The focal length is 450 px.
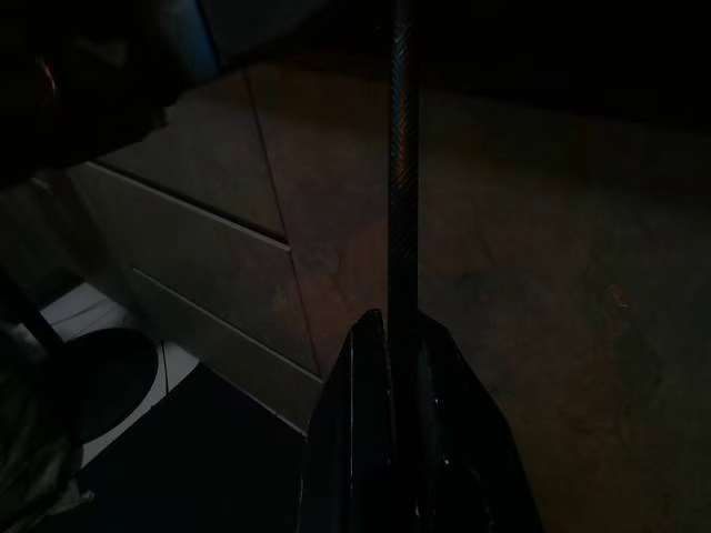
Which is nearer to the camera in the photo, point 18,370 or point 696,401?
point 696,401

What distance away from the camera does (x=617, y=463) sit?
0.361m

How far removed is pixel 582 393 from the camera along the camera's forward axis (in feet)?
1.103

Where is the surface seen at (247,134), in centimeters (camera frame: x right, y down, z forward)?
(-9.4, -10.7, 39.4)

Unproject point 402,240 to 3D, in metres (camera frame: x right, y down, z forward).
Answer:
(0.010, -0.003, 0.096)

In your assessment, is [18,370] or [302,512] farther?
[18,370]

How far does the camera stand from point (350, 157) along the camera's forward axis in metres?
0.332

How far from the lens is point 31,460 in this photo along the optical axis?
34.47 inches

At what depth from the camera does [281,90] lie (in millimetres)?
335

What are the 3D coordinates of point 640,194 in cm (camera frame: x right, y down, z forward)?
(14.4, -3.1, 22.3)

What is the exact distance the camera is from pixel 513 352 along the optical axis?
0.354m

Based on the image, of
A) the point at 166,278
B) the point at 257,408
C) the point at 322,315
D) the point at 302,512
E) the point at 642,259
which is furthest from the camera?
the point at 257,408

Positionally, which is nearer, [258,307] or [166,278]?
[258,307]

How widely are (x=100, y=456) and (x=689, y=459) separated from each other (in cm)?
102.6

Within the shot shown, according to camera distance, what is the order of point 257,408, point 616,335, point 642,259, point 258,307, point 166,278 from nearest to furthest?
point 642,259 → point 616,335 → point 258,307 → point 166,278 → point 257,408

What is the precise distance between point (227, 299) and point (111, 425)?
1.804ft

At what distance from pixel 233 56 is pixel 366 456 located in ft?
0.356

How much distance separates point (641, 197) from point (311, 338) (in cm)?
42.3

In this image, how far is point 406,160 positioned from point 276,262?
1.392 feet

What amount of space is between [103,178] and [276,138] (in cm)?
45.0

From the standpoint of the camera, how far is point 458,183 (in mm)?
286

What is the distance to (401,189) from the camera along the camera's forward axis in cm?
9.4

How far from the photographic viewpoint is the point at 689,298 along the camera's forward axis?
24.1 cm
